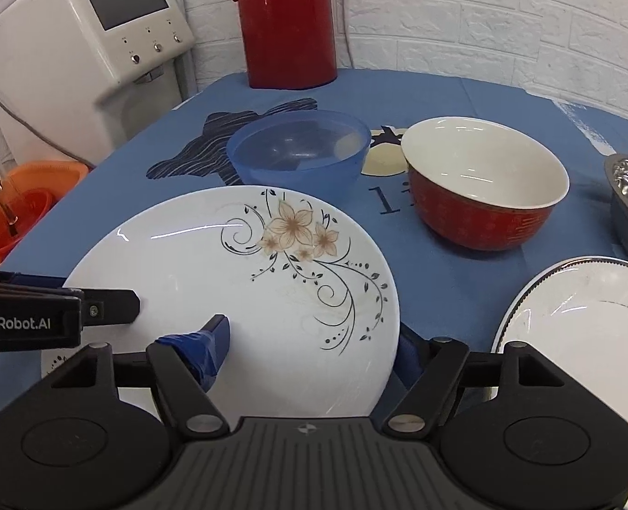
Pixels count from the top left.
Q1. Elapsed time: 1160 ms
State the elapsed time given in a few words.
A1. 1160 ms elapsed.

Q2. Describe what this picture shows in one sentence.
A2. A black gripper is at a large white plate with a floral design, with bowls and another plate around it on a table with a blue covering.

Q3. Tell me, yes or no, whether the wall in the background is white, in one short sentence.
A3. Yes, the wall behind the table is white.

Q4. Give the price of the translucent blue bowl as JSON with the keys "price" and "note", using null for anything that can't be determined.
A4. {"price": null, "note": "The photo doesn't show what the bowl cost, so I can't tell."}

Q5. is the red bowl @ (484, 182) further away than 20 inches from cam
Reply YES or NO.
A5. NO

